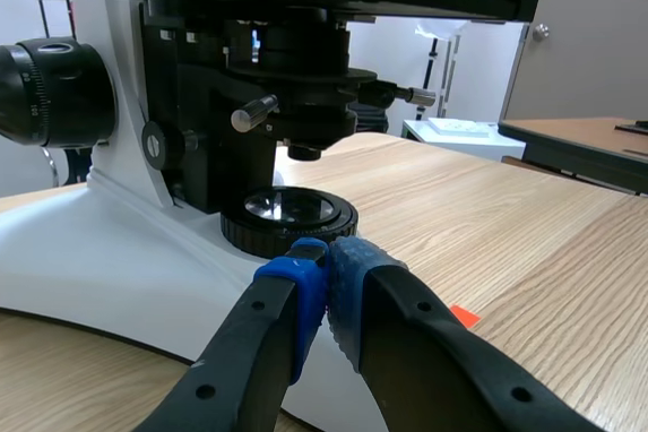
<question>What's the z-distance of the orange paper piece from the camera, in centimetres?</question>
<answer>~28.7 centimeters</answer>
